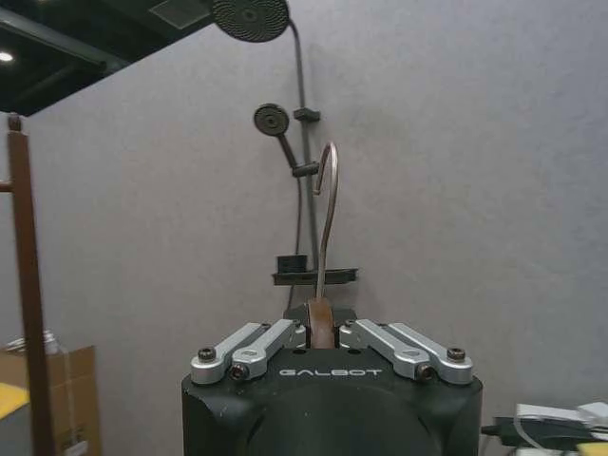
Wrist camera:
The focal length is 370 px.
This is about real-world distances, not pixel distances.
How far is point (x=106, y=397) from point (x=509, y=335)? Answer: roughly 203 cm
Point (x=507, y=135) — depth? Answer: roughly 104 cm
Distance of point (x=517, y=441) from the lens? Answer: roughly 80 cm
